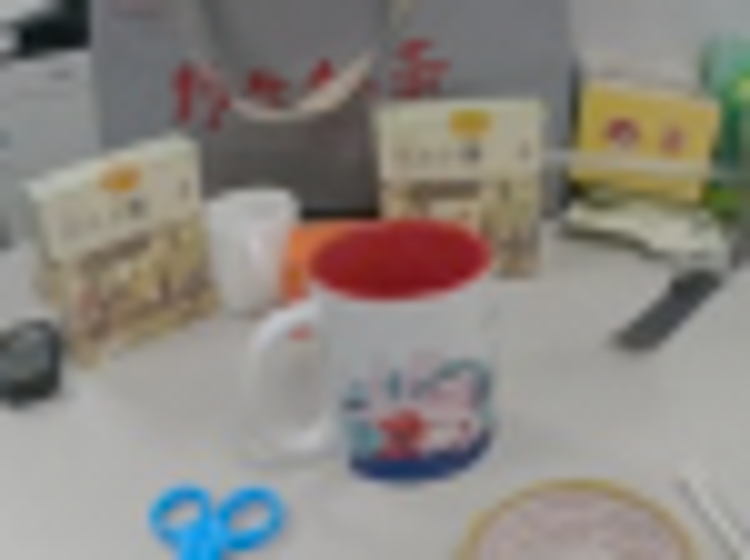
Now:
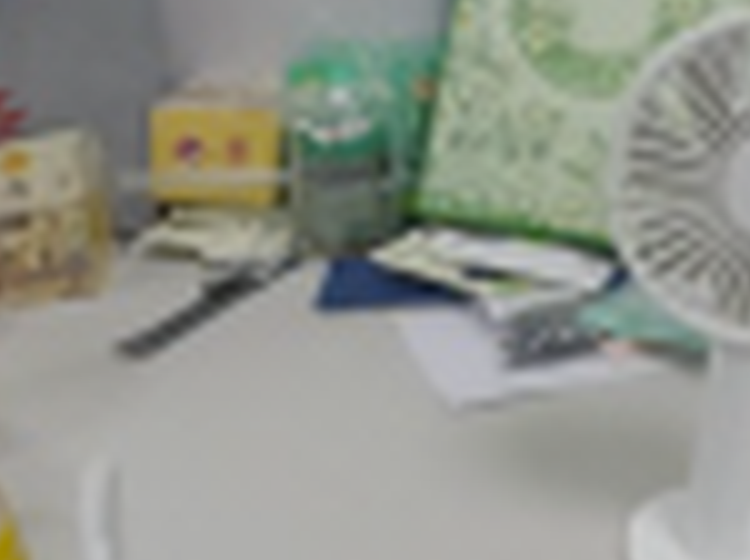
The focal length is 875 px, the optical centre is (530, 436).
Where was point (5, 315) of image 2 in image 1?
hidden
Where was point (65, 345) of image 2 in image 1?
[540, 330]
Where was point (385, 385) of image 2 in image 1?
out of view
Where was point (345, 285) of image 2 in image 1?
out of view
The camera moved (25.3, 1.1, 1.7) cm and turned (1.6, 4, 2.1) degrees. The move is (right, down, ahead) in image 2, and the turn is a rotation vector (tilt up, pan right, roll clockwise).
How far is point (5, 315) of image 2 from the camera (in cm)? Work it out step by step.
In image 1: hidden, so can't triangulate
Depth by eye ≈ 52.1 cm
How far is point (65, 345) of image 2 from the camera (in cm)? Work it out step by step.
In image 1: (540, 330)
Lens distortion: too large to triangulate
Depth by eye ≈ 48.7 cm
